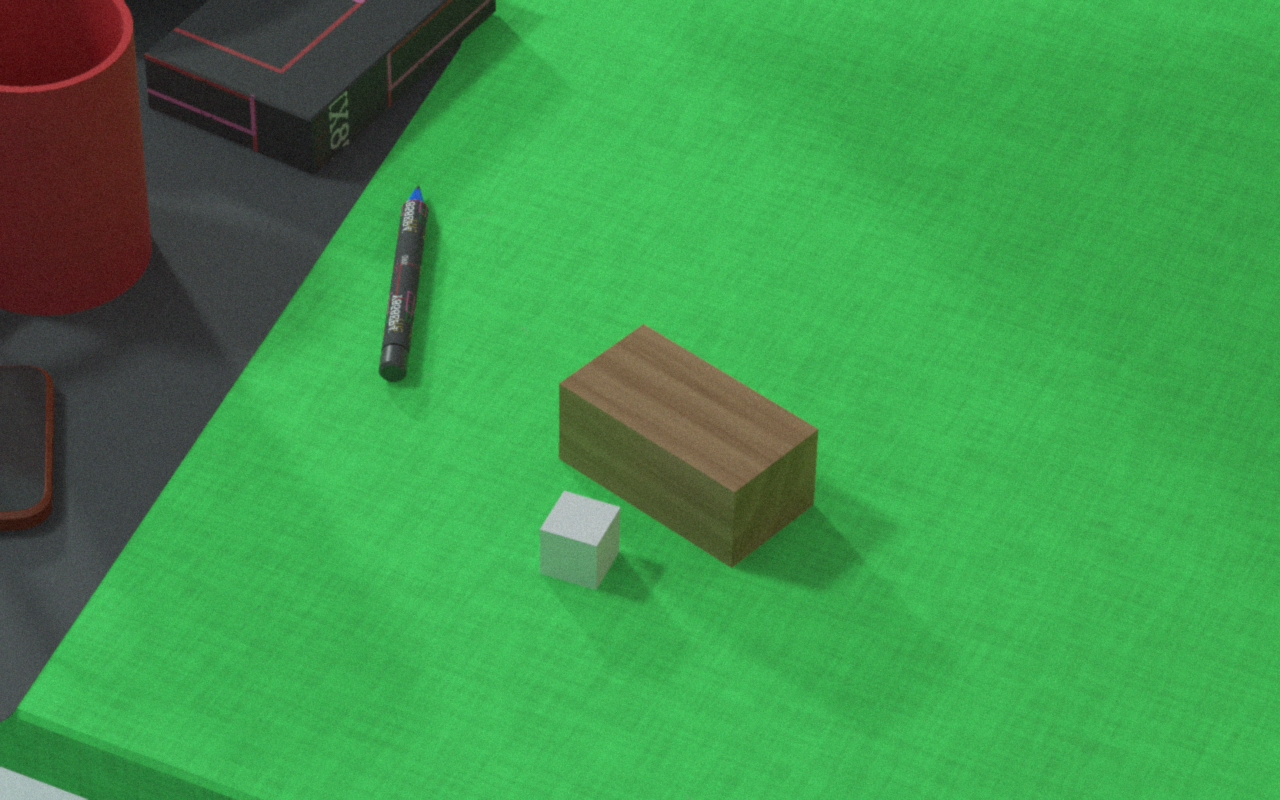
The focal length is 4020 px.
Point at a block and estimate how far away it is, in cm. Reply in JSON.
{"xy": [687, 444], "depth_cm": 127.1}
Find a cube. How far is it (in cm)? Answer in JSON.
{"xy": [579, 540], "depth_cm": 125.7}
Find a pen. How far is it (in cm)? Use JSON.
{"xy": [404, 288], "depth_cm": 136.2}
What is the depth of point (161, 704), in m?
1.228
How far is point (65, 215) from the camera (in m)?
1.337
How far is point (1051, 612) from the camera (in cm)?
126.4
